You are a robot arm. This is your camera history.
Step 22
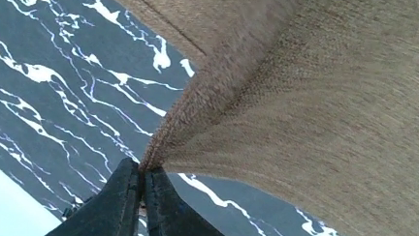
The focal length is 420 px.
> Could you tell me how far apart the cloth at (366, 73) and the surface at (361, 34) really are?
1.8 cm
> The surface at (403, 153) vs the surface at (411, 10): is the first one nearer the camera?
no
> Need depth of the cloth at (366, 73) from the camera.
18.2 cm
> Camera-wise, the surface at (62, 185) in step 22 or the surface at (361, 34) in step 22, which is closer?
the surface at (361, 34) in step 22
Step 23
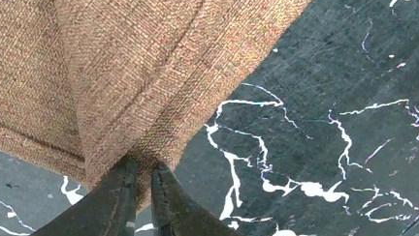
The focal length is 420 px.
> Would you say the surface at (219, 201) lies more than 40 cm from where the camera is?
no
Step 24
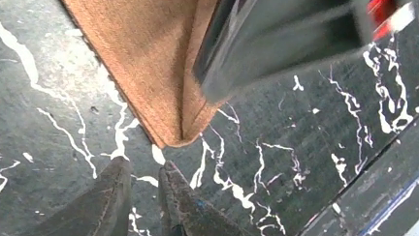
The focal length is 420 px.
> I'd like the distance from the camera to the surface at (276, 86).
34.4 cm
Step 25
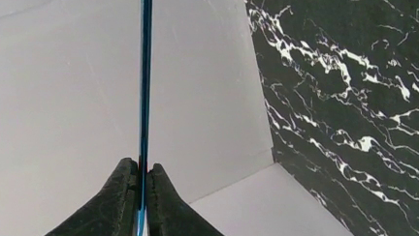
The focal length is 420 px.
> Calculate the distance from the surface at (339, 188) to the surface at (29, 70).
43.7 cm
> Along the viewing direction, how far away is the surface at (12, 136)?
57.1 cm
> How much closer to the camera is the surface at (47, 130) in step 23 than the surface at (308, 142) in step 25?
45.0 cm
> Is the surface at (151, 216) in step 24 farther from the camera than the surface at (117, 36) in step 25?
no
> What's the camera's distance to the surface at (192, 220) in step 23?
8.9 cm
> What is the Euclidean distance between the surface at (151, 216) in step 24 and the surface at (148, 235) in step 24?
1.6 cm
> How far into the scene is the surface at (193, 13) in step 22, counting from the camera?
19.7 cm
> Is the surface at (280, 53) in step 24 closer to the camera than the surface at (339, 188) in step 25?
yes
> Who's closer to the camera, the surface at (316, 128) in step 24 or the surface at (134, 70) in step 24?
the surface at (134, 70) in step 24
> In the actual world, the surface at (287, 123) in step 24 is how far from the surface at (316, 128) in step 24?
3.5 cm
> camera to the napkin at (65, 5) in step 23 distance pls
12.0 cm
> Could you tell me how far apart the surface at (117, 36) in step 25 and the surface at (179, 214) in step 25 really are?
51.0 cm
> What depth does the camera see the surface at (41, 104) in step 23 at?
14.2 cm
